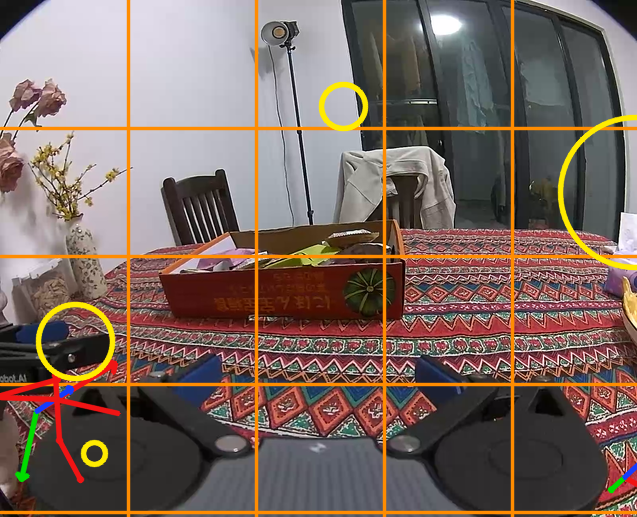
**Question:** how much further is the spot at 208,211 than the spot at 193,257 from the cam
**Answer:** 68 cm.

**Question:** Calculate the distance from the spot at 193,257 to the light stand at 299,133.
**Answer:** 155 cm.

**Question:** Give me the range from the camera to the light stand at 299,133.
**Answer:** 169 cm.

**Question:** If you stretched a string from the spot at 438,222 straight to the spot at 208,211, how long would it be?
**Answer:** 100 cm.

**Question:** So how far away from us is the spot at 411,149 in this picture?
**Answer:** 119 cm.

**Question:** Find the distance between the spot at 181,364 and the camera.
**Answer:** 29 cm.

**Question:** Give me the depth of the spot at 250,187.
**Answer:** 148 cm.

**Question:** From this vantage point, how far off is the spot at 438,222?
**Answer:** 124 cm.

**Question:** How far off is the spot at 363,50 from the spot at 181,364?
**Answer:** 227 cm.

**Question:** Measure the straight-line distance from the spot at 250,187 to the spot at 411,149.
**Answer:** 84 cm.

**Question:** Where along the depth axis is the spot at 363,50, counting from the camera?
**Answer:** 161 cm.

